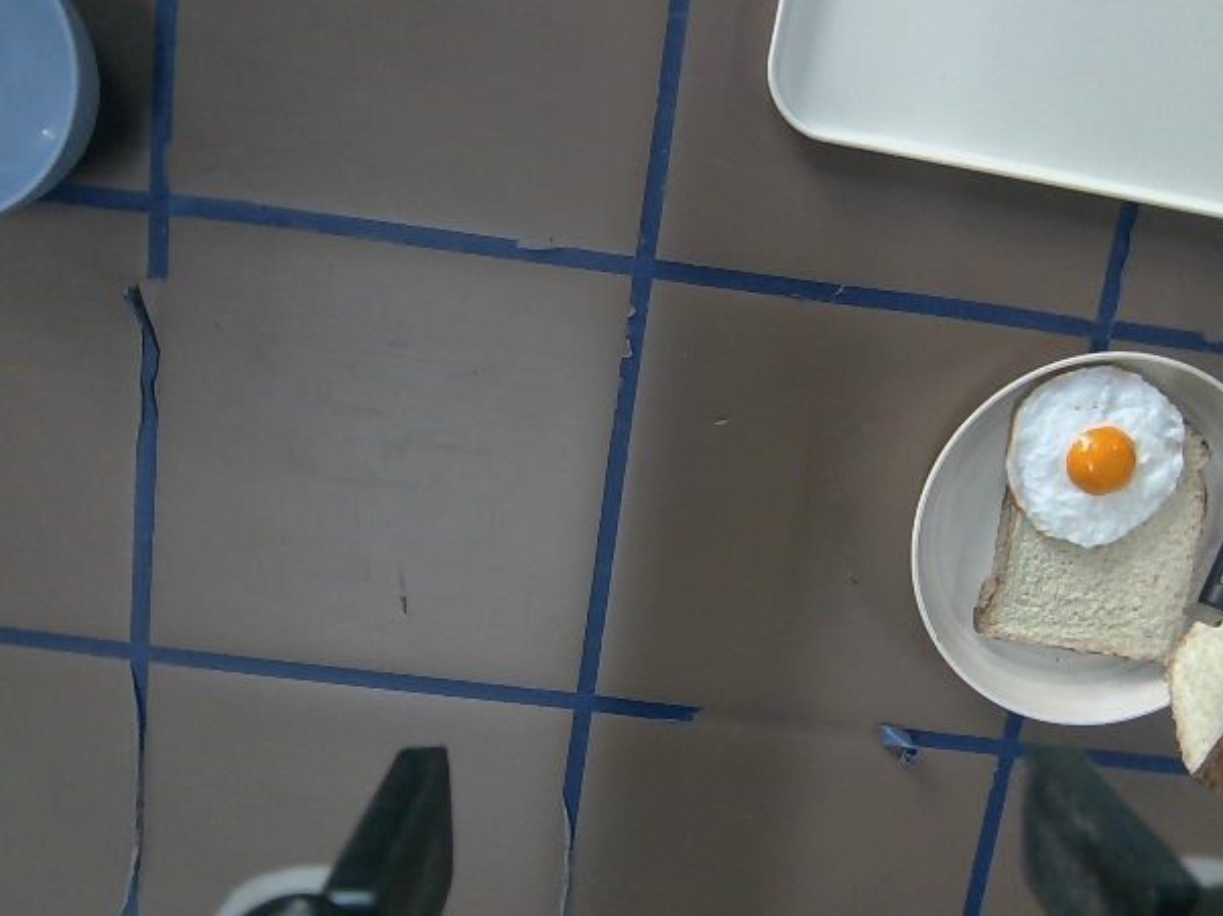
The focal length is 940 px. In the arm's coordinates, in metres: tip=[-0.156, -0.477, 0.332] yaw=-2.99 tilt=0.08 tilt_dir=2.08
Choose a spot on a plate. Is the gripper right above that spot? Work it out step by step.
Plate: at (1041, 683)
Going straight down, the gripper lands at: (661, 426)
Gap right in the picture ~ 0.204 m
Gap up in the picture ~ -0.142 m
Picture right, in the arm's axes = (cos(yaw), sin(yaw)) = (cos(-2.99), sin(-2.99)) = (-0.989, -0.151)
Picture up, in the arm's axes = (-sin(yaw), cos(yaw)) = (0.151, -0.989)
Move = gap right * picture right + gap up * picture up = 0.204 * (-0.989, -0.151) + (-0.142) * (0.151, -0.989) = (-0.223, 0.110) m
New position = tip + move = (-0.156, -0.477) + (-0.223, 0.110) = (-0.379, -0.367) m
Distance to move = sqrt((-0.223)**2 + 0.110**2) = 0.249 m
Lined up (within 0.02 m)? 0.249 >= 0.02, so no
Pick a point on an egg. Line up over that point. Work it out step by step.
Egg: at (1093, 453)
Going straight down, the gripper lands at: (661, 426)
Gap right in the picture ~ 0.213 m
Gap up in the picture ~ -0.011 m
Picture right, in the arm's axes = (cos(yaw), sin(yaw)) = (cos(-2.99), sin(-2.99)) = (-0.989, -0.151)
Picture up, in the arm's axes = (-sin(yaw), cos(yaw)) = (0.151, -0.989)
Move = gap right * picture right + gap up * picture up = 0.213 * (-0.989, -0.151) + (-0.011) * (0.151, -0.989) = (-0.212, -0.021) m
New position = tip + move = (-0.156, -0.477) + (-0.212, -0.021) = (-0.368, -0.498) m
Distance to move = sqrt((-0.212)**2 + (-0.021)**2) = 0.213 m
Lined up already (within 0.02 m)? 0.213 >= 0.02, so no
